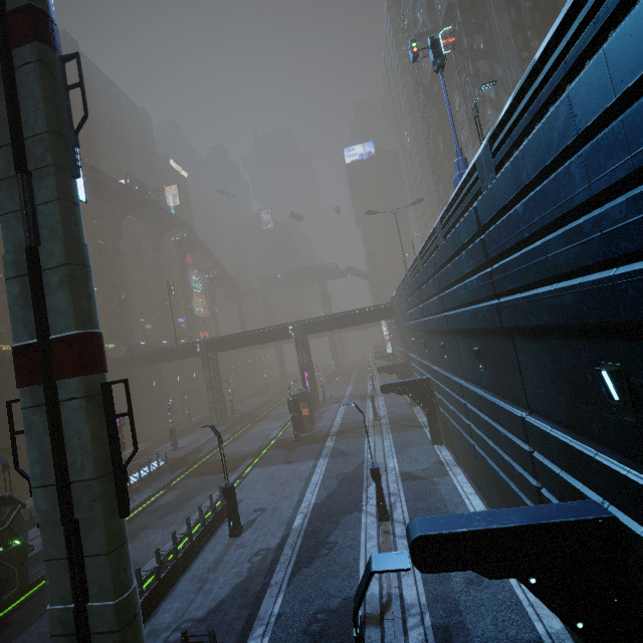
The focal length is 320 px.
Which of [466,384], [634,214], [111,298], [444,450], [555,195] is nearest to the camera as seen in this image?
[634,214]

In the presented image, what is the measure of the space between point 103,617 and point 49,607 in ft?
5.07

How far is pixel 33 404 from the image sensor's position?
820 centimetres

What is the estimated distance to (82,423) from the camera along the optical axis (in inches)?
314

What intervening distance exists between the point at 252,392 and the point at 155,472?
160 feet

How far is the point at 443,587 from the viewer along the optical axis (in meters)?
10.8

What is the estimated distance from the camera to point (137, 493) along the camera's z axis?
26.0 m

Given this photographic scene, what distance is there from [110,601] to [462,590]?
34.0 feet

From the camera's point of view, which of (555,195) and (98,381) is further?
(98,381)

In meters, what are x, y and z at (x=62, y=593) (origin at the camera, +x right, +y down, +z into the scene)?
(-6.40, 6.72, 7.95)

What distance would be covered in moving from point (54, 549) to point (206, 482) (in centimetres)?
2120

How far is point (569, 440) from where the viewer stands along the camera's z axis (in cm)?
671

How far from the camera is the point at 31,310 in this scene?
8312mm

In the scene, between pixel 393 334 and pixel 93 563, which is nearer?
pixel 93 563

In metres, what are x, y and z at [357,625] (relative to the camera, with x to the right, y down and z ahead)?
(0.49, 4.19, 4.44)

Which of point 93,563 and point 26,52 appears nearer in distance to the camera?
point 93,563

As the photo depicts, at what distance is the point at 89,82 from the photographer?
67.2 metres

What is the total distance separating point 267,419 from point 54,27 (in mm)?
45616

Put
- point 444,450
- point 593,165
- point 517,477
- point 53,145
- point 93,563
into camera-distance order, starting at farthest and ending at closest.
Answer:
point 444,450 → point 517,477 → point 53,145 → point 93,563 → point 593,165

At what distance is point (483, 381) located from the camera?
12.0 metres

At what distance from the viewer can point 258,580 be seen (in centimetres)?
1283

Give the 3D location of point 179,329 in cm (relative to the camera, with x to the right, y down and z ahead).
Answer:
(-3510, 186, 7938)

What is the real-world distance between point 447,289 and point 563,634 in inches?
452
